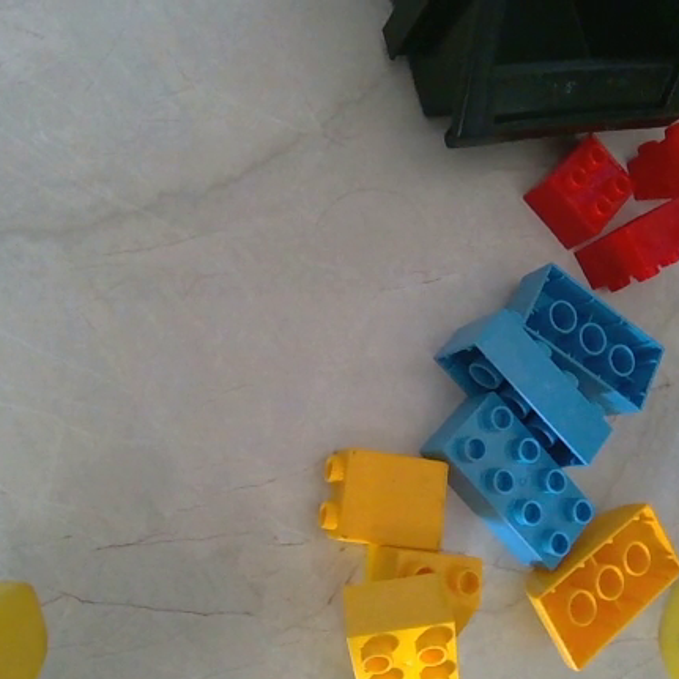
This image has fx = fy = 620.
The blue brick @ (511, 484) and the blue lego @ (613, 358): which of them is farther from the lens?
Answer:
blue lego
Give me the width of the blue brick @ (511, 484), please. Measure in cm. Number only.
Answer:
3.5
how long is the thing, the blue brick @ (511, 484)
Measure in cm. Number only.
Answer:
6.5
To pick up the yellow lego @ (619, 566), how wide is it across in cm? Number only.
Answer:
3.5
